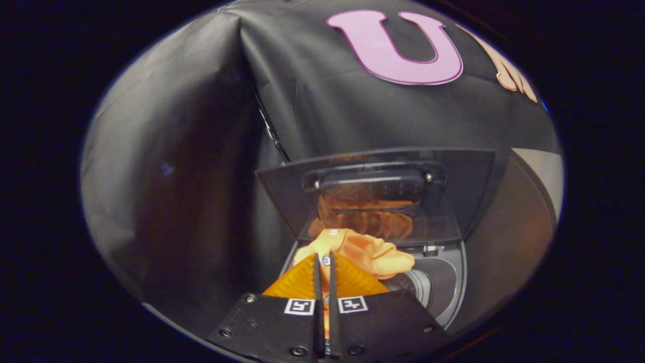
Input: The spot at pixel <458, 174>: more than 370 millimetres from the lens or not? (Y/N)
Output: N
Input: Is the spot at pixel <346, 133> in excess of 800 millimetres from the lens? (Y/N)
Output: N
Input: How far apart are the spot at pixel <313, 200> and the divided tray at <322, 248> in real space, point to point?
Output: This image doesn't seem to have a divided tray in it.
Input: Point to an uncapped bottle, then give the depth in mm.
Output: I can't tell, because I don't see any uncapped bottle.
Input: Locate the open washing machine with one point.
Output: <438, 287>
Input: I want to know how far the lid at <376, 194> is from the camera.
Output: The lid at <376, 194> sits 203 millimetres from the camera.
